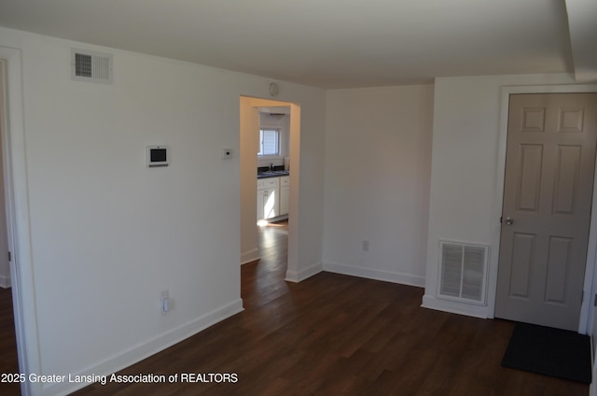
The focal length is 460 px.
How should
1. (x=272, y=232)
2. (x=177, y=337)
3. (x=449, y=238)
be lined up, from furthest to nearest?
1. (x=272, y=232)
2. (x=449, y=238)
3. (x=177, y=337)

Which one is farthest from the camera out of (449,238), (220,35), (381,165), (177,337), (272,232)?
(272,232)

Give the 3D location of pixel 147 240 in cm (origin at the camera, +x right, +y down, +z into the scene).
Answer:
(-111, 31, 339)

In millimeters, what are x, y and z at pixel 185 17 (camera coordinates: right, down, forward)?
(-556, -885, 2250)

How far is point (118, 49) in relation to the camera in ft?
9.92

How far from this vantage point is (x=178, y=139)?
11.7 feet

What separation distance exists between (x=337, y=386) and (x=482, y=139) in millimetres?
2531

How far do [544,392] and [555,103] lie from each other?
2.31 m

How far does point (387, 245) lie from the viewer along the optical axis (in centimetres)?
527

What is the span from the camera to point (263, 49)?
3002mm

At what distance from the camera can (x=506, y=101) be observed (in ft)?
13.2

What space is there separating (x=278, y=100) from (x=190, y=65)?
1.21 m

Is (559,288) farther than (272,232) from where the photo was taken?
No

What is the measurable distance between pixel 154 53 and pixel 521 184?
3.23 meters

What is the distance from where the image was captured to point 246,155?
5.93 metres

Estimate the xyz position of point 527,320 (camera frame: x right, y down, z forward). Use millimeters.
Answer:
(2067, 1107, 4141)

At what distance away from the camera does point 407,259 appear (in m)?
5.17

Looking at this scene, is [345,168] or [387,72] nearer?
[387,72]

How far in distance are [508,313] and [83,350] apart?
3554 millimetres

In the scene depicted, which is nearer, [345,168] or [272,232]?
[345,168]

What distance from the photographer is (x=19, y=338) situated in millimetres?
2738

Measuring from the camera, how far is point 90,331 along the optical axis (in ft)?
10.00

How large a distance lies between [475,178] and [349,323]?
1.76 metres
